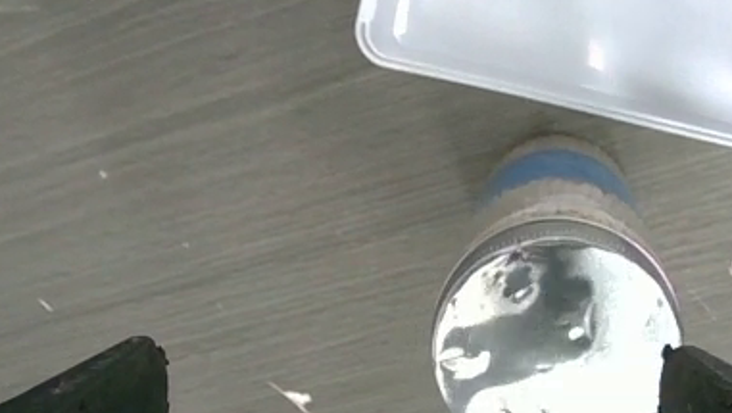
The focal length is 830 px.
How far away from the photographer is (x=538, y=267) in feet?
0.586

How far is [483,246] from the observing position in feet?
0.620

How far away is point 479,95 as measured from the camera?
12.73 inches

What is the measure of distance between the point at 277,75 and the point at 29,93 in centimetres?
10.8

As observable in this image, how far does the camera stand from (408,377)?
1.162ft

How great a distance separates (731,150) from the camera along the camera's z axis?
307 millimetres

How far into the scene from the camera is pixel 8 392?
39.7cm

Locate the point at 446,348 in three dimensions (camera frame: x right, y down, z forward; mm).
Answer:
(19, 33, 188)

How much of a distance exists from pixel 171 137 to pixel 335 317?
0.101m

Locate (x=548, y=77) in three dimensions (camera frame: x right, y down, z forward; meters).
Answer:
(0.069, -0.048, 0.313)

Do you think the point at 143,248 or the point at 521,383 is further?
the point at 143,248

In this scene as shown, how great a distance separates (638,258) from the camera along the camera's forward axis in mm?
180

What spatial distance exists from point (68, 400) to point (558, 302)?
0.106 m

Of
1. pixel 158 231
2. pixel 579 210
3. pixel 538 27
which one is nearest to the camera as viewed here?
pixel 579 210

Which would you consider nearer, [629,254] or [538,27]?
[629,254]

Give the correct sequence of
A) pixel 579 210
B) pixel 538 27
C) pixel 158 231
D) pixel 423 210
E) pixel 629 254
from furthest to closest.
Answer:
pixel 158 231 > pixel 423 210 > pixel 538 27 > pixel 579 210 > pixel 629 254

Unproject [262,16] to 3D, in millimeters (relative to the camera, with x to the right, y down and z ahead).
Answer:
(-40, -74, 333)

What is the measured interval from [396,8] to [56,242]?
18.2cm

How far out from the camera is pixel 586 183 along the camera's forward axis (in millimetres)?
233

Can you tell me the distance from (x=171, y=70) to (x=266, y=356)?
0.417 feet

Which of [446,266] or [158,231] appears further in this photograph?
[158,231]

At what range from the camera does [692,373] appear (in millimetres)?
124

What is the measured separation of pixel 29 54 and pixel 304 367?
174 millimetres
